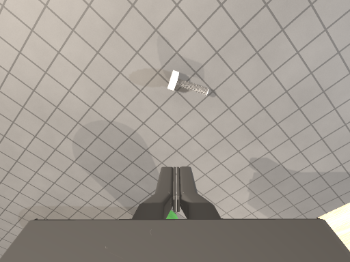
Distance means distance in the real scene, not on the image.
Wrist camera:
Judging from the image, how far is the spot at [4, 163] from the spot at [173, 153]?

~234 millimeters

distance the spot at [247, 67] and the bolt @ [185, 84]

~65 millimeters

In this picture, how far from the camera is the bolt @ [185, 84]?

~195 millimeters

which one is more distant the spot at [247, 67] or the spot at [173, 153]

The spot at [173, 153]

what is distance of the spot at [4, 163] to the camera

~266 millimeters

